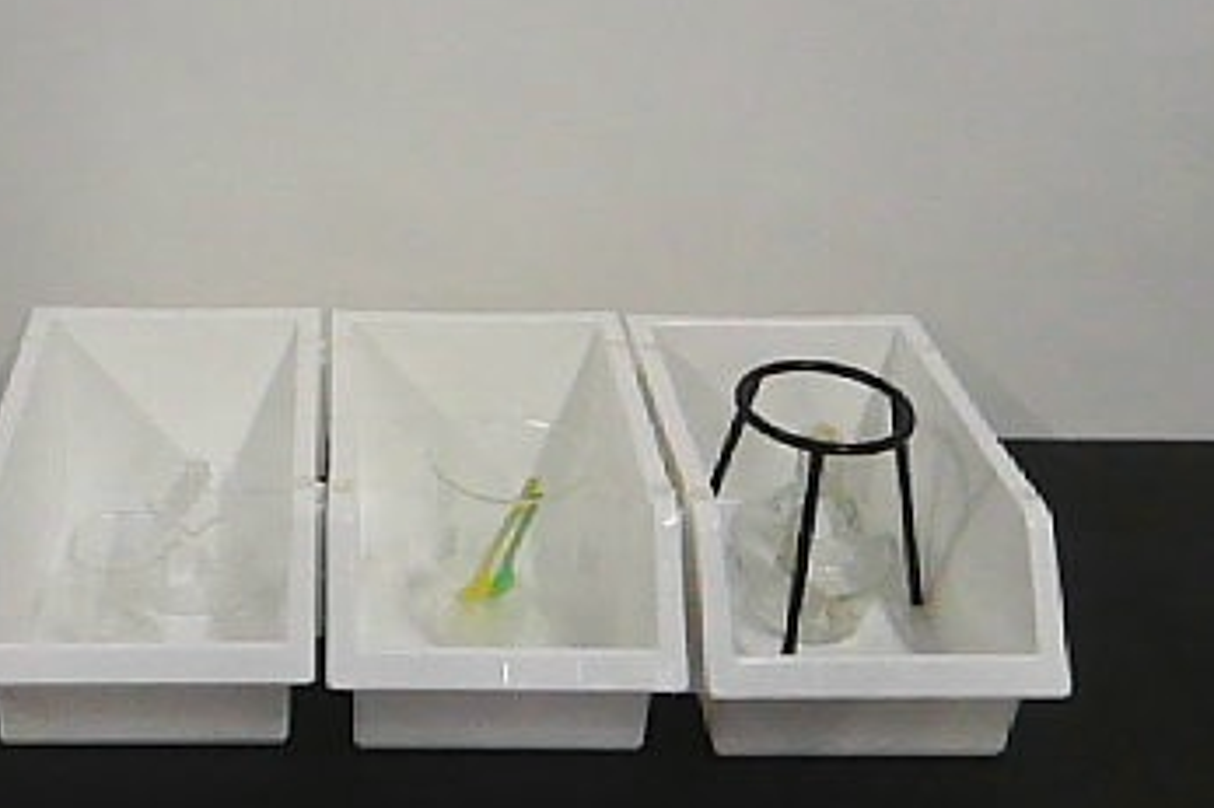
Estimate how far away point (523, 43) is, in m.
0.920
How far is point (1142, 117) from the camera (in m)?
0.940
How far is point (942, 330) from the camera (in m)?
0.991
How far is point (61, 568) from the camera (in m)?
0.889
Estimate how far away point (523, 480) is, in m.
0.927
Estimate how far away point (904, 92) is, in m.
0.930
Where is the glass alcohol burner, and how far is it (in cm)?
(844, 592), 85.7 cm
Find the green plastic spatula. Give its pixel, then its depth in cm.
(502, 571), 83.7 cm
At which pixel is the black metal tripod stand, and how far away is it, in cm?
(746, 393), 90.6 cm
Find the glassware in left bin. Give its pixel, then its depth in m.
(138, 571), 0.863 m
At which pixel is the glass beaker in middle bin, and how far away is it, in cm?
(495, 487), 92.7 cm
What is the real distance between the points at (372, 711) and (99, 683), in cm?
12.1
